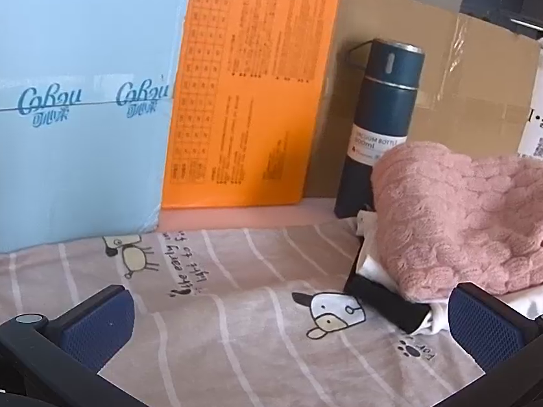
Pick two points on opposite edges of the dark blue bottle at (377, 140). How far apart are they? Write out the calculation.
Actual size ≈ 20.0 cm
Opposite edges: (362, 208), (399, 43)
Size in the image = sqrt((399 - 362)^2 + (208 - 43)^2) = 169 px
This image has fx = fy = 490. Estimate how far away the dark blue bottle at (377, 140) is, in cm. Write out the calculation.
Depth = focal length * actual size / size in the image = 490 * 20.0 / 169 = 58.0 cm
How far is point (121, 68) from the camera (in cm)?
37.8
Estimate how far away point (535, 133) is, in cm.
87.0
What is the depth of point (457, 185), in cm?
43.6
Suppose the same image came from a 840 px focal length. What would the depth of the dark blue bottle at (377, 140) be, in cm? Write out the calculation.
Depth = focal length * actual size / size in the image = 840 * 20.0 / 169 = 99.4 cm
